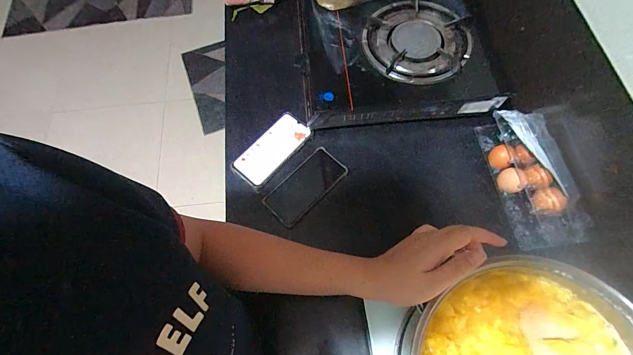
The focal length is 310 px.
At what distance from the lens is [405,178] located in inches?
24.40

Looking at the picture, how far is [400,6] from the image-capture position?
64.1 cm

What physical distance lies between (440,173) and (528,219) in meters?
0.16

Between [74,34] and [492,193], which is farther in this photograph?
[74,34]

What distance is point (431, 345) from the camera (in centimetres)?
35.4

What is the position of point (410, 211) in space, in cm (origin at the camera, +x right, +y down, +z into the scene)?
(17.9, 6.5, 60.3)

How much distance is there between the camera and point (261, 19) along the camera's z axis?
80.1 centimetres

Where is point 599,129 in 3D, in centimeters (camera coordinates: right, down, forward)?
(48.4, -8.2, 55.6)

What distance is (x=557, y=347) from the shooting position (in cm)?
32.4

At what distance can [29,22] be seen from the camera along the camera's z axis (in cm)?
205.7

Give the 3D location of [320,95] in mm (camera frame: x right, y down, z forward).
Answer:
(7, -150, 581)

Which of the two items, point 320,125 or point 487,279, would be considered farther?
point 320,125

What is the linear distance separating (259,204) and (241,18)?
1.685 feet

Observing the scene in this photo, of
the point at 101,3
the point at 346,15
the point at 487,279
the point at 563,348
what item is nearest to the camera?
the point at 563,348

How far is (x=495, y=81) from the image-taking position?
58.5 centimetres

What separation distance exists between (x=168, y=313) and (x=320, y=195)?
39.7 centimetres

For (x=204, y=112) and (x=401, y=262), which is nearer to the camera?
(x=401, y=262)

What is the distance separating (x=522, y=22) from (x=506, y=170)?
0.864 ft

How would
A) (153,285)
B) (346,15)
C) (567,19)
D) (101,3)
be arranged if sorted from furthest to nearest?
(101,3) > (346,15) > (567,19) > (153,285)

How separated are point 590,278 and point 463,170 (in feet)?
0.97

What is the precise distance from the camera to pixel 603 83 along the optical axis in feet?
1.82

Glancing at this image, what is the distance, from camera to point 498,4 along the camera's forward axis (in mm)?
582

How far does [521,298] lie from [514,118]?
351 mm
